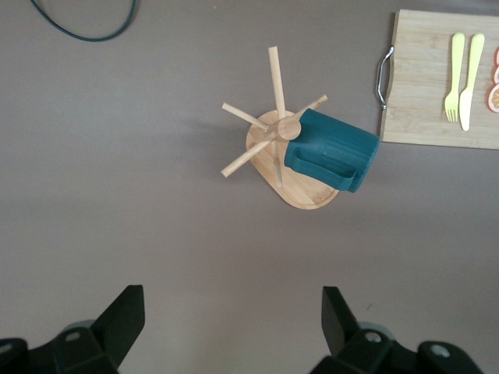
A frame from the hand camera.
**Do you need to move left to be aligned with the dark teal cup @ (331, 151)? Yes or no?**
no

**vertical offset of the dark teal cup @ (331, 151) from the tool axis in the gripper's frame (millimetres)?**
90 up

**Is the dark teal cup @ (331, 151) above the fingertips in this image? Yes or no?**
yes

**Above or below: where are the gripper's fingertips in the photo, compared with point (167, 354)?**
above

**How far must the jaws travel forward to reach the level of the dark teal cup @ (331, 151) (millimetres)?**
189

